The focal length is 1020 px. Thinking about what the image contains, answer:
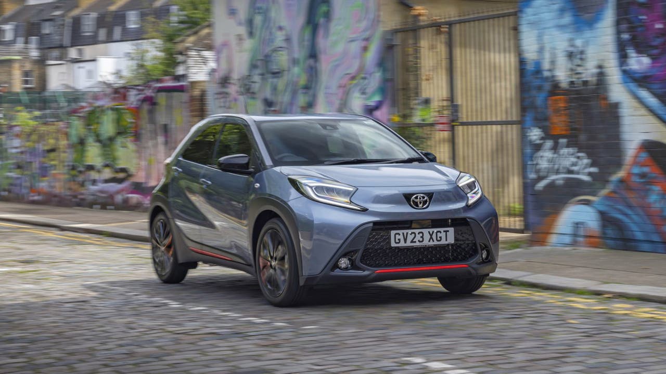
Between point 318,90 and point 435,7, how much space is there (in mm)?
2475

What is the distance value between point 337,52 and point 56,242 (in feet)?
17.4

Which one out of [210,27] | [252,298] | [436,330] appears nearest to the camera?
[436,330]

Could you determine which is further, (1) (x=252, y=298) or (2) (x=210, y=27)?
(2) (x=210, y=27)

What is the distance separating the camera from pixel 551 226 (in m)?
12.0

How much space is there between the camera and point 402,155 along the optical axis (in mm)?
8797

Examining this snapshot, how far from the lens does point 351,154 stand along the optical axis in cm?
857

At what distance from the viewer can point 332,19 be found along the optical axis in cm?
1664

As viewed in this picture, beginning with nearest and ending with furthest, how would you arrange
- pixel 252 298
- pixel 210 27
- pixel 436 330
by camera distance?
pixel 436 330
pixel 252 298
pixel 210 27

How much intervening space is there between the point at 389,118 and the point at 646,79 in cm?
513

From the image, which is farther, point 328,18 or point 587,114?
point 328,18

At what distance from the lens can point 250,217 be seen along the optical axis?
819cm

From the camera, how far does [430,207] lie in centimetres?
765

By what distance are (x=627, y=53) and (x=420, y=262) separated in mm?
4573

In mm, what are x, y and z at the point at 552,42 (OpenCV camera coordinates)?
(2550, -1681, 11797)

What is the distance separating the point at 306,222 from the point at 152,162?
1349 centimetres

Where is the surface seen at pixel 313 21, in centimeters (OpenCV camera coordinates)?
(-33, -280, 1717)

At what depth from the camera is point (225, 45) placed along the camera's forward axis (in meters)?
19.6

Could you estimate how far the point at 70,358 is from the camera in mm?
6223

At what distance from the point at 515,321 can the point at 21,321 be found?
12.2ft

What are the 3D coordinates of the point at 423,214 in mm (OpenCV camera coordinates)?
(678, 208, 7590)

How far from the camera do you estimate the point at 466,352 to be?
597cm

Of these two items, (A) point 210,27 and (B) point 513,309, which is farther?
(A) point 210,27
